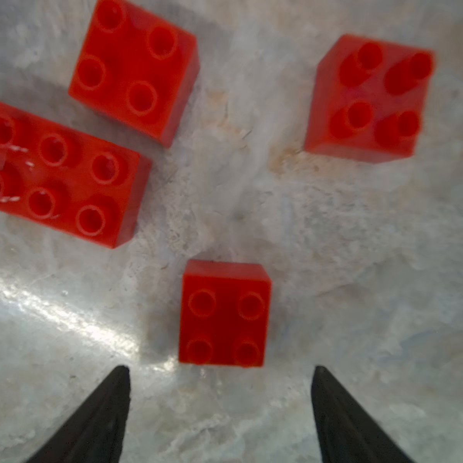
Is the small red square less than 1.3 centimetres away from the gripper tips or not? True or false?
False.
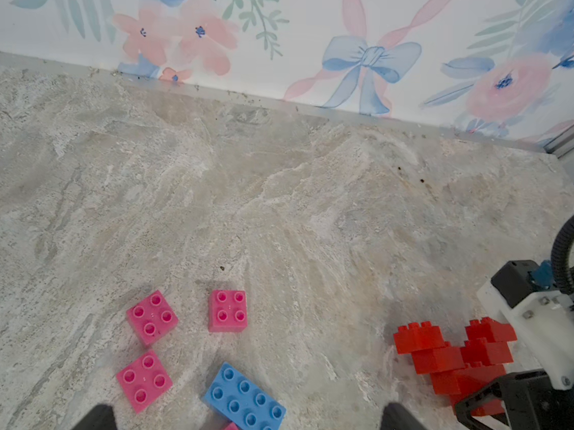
Is the pink bricks less than 40 centimetres away from the gripper tips or not? True or false?
True.
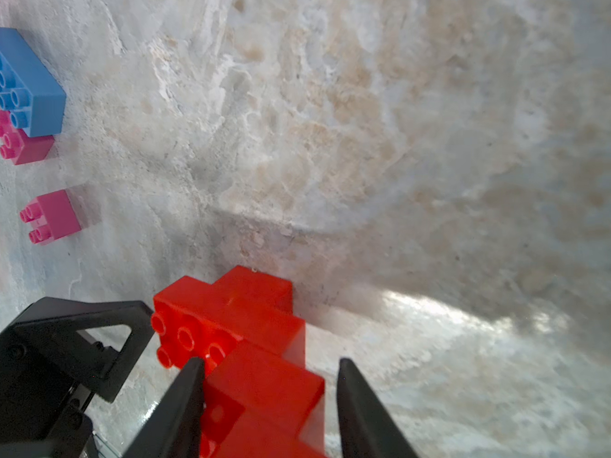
Is the lone pink brick located at 52,214 less than 38 centimetres away from the gripper tips or not? True or false?
True.
